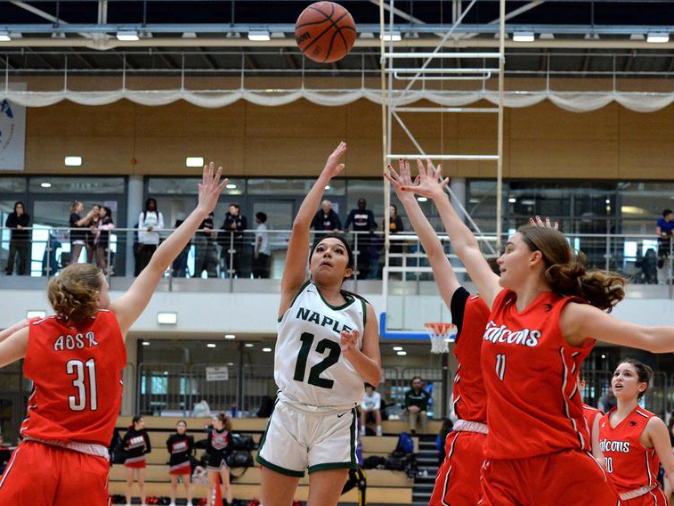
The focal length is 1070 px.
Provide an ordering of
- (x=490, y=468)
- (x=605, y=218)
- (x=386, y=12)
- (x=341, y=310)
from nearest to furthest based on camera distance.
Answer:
(x=490, y=468) < (x=341, y=310) < (x=386, y=12) < (x=605, y=218)

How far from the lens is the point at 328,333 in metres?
5.84

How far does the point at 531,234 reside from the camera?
14.9 ft

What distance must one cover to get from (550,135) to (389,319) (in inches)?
351

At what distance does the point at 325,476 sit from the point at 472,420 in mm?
840

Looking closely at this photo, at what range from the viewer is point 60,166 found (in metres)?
25.0

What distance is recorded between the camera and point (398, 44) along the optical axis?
18940mm

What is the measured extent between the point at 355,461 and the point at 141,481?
14386 millimetres

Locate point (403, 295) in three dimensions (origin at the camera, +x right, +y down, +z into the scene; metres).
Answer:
(1.11, 0.70, 17.71)

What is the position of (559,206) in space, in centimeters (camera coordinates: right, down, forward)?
(509, -107, 2445)

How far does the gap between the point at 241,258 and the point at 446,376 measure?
19.3 feet

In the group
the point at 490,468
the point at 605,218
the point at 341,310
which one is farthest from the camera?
the point at 605,218

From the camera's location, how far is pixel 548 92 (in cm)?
1978

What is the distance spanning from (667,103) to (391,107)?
18.8ft

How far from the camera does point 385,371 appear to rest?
24.0 meters

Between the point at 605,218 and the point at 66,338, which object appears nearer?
the point at 66,338

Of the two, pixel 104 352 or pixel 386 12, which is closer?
pixel 104 352

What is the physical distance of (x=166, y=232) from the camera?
2131 cm

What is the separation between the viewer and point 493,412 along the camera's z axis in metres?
4.45

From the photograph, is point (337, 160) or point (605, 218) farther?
point (605, 218)

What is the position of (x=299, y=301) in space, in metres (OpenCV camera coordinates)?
(-0.21, 0.27, 5.95)

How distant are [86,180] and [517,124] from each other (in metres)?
10.2

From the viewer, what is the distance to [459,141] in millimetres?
24200
